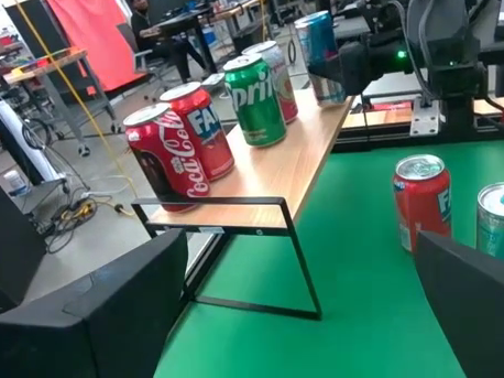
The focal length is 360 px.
(1) To make the green Sprite can at x=248, y=69's bounding box enclose the red cola can at x=422, y=177 as well, do you extend it on the right or left side?
Solution: right
(2) With x counting up from the image's left edge, would assigning the red cola can at x=422, y=177's x to the green Sprite can at x=248, y=69 by mistake give an x that is too large or too small?
Solution: too large
